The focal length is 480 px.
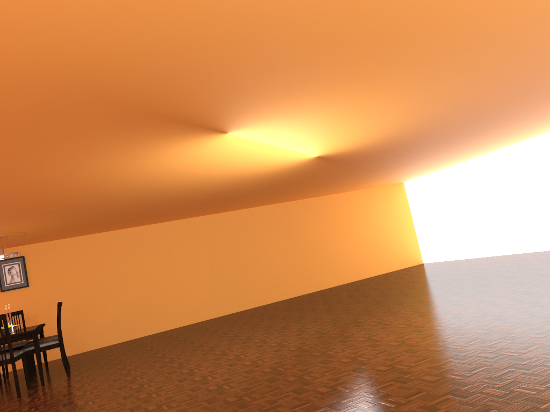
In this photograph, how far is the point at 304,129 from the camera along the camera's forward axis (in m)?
3.73

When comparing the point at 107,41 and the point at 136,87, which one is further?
the point at 136,87

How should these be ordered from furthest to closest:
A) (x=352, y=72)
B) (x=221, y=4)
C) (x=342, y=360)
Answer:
(x=342, y=360), (x=352, y=72), (x=221, y=4)

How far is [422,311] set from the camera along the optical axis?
445 cm

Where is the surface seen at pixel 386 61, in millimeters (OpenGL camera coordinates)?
(618, 796, -2628)

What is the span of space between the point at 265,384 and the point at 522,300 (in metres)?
2.36

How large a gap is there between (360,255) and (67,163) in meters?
6.81

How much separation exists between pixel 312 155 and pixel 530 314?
2.40 metres

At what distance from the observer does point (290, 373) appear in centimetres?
323

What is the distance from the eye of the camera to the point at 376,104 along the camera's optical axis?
345 centimetres

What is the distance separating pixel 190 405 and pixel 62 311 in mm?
4824

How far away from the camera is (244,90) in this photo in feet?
8.54

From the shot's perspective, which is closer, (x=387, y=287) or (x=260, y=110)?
(x=260, y=110)

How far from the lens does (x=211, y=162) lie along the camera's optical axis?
419 cm

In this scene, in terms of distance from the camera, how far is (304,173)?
5.87 metres

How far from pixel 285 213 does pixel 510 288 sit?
4.63m

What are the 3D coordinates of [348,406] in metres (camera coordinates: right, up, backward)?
(0.36, -0.99, -2.36)

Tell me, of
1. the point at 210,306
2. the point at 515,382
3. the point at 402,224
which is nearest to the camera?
the point at 515,382

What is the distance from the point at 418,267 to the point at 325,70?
23.8ft

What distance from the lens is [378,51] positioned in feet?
8.02

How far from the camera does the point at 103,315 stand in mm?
7229

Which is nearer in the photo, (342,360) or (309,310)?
(342,360)

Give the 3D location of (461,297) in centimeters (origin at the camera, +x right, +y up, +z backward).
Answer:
(187, -92, -478)
